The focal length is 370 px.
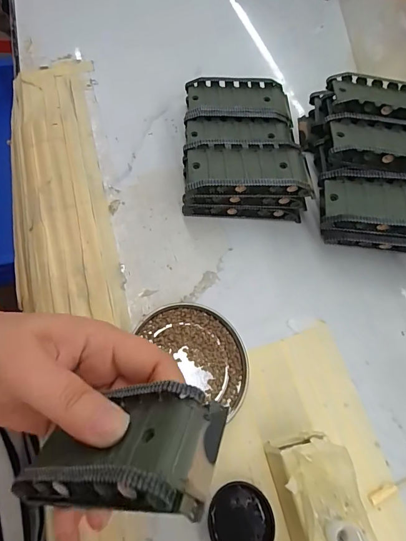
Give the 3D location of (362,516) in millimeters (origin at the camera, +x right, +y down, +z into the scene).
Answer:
(78, 118, 220)

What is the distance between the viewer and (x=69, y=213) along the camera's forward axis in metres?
0.28

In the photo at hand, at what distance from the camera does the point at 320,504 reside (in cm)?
21.9

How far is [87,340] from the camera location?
0.660ft

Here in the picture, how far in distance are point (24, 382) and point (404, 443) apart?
233mm

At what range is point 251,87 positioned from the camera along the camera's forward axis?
324 mm

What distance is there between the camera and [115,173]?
0.31 m

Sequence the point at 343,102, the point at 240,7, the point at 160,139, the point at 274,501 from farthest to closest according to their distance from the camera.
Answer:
the point at 240,7
the point at 160,139
the point at 343,102
the point at 274,501

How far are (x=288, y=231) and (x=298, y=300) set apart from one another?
58mm

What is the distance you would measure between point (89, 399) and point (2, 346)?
5.5 cm

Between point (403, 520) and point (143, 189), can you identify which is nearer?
point (403, 520)

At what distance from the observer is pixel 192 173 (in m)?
0.27

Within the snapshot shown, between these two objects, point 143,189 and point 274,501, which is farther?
point 143,189

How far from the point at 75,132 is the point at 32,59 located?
118 millimetres

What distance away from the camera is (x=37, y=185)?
290 mm

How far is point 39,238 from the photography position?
275mm

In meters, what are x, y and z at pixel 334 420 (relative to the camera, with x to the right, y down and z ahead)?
(0.082, 0.089, 0.266)

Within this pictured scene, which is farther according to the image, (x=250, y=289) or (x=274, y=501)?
(x=250, y=289)

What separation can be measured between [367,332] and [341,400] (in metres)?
0.05

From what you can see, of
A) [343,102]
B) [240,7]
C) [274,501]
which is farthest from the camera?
[240,7]

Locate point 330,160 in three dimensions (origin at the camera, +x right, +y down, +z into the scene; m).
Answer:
(0.095, -0.087, 0.274)

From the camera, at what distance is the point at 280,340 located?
0.28 meters

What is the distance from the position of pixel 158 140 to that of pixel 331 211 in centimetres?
16.7
